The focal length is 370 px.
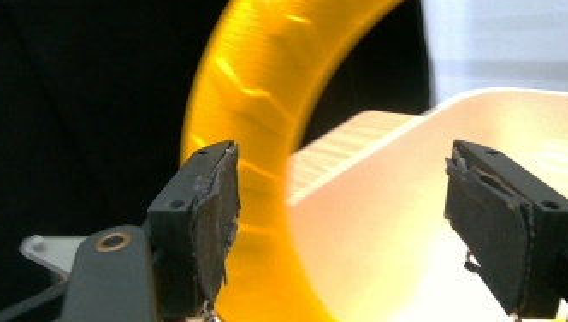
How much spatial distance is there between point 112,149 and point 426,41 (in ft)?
4.73

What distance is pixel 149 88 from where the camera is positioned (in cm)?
121.2

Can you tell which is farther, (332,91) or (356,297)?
(332,91)

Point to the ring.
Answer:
(247, 112)

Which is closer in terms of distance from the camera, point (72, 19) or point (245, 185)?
point (245, 185)

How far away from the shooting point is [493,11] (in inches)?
58.75

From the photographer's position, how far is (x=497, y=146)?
28.1cm

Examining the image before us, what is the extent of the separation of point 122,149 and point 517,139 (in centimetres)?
116.2

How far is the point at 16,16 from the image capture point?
976 mm

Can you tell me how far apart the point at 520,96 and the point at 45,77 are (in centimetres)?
115.0

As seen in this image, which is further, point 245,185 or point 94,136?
point 94,136

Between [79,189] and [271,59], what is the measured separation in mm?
1203

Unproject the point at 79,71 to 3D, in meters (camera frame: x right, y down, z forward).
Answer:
(-0.580, -0.257, 1.088)

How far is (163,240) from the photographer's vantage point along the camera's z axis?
0.236 ft

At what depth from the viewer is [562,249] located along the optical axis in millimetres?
66

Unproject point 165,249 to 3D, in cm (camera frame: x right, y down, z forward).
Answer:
(-2.2, 1.7, 7.3)

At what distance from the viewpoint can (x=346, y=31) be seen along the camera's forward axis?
124 millimetres

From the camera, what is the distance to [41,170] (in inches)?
42.57
